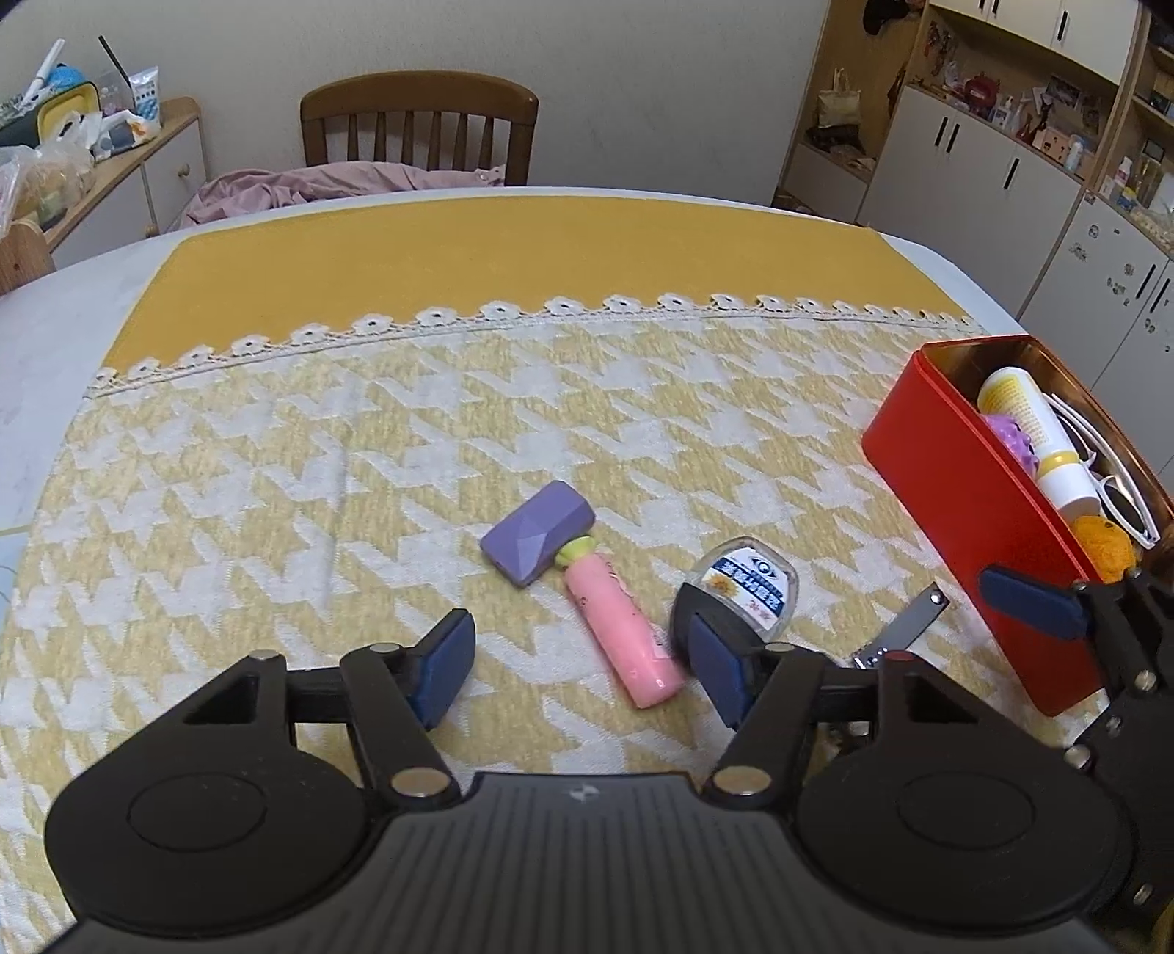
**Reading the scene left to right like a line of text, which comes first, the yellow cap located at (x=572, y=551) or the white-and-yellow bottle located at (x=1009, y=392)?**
the yellow cap

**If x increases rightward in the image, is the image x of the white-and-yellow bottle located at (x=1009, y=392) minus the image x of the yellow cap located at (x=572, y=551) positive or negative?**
positive

